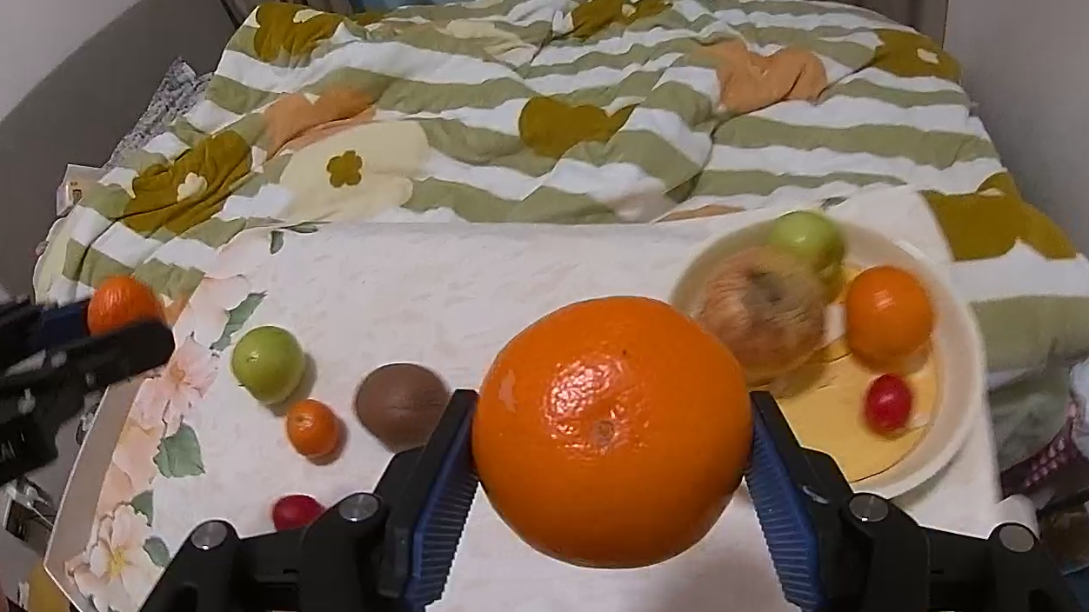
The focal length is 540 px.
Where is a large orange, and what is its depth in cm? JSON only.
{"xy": [891, 320], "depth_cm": 27.0}
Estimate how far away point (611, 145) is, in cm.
67.3
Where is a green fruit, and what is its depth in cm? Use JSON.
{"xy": [267, 359], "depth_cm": 30.1}
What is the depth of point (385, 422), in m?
0.28
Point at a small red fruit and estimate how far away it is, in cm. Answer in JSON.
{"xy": [891, 398], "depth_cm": 25.4}
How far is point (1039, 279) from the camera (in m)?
0.42
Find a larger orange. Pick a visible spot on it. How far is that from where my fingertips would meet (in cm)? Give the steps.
Where the fingertips would meet: at (614, 416), depth: about 12.9 cm
Larger orange: at (615, 418), depth: about 9.1 cm
Forward = object depth - fingertip depth = 9.1 - 12.9 = -3.8 cm
Right of the fingertips: about 0.0 cm
Down from the fingertips: about -1.1 cm
Straight-line distance = sqrt(forward^2 + right^2 + down^2) = sqrt((-3.8)^2 + 0.0^2 + (-1.1)^2) = 4.0 cm
